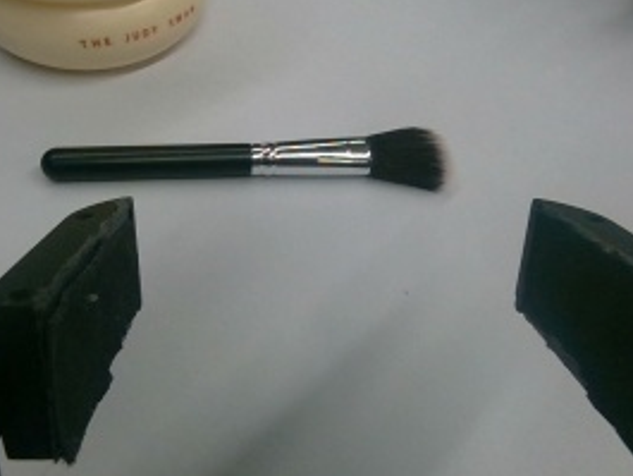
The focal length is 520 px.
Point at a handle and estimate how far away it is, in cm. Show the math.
Location: (180, 161)
Opposite edges: (41, 164), (251, 160)
Apparent span = √((251 − 41)² + (164 − 160)²) = 210 px
Physical span ≈ 7.4 cm
Depth = focal length × physical span ÷ apparent span = 520 × 7.4 ÷ 210 = 18.3 cm
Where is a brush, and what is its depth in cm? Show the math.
Location: (395, 156)
Opposite edges: (51, 149), (443, 159)
Apparent span = √((443 − 51)² + (159 − 149)²) = 392 px
Physical span ≈ 14.7 cm
Depth = focal length × physical span ÷ apparent span = 520 × 14.7 ÷ 392 = 19.5 cm
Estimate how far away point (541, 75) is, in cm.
25.9
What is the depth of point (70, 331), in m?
0.069
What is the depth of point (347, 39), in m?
0.259
